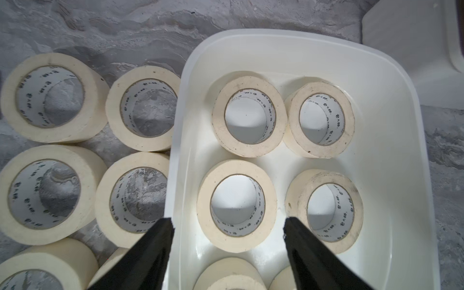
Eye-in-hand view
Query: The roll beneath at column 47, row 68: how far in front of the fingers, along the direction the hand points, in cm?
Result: 17.6 centimeters
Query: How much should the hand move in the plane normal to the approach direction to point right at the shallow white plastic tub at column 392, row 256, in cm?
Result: 23.9 centimeters right / 16.5 centimeters down
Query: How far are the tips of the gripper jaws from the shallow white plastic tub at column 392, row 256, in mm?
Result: 300 millimeters
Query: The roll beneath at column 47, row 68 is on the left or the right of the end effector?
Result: Left
